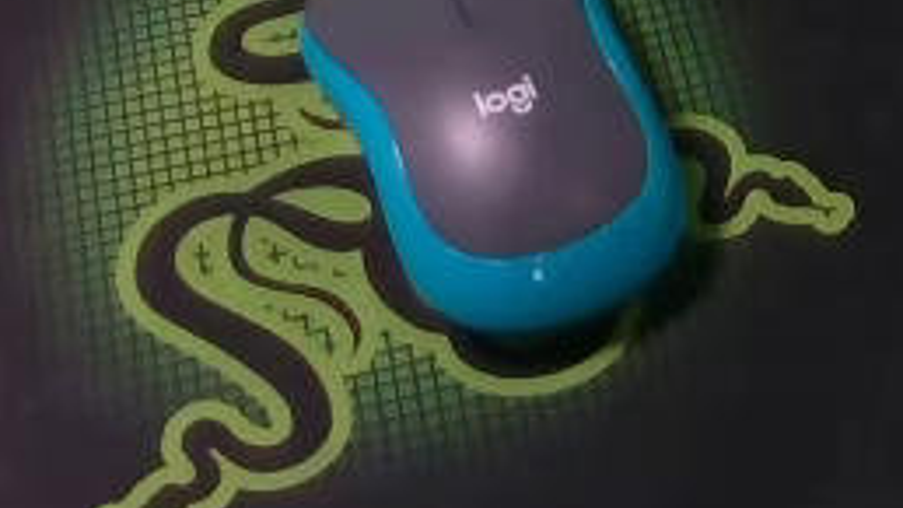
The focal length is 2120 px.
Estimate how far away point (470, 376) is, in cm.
37.7
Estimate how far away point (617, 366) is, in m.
0.376
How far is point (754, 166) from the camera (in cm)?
39.6
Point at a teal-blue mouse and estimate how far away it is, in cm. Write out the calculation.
Pixel: (488, 120)
Edges: (376, 184), (631, 61)
Apparent span = sqrt((631 - 376)**2 + (184 - 61)**2) = 283 px
True span ~ 5.0 cm
Depth = focal length * true span / apparent span = 2120 * 5.0 / 283 = 37.5 cm
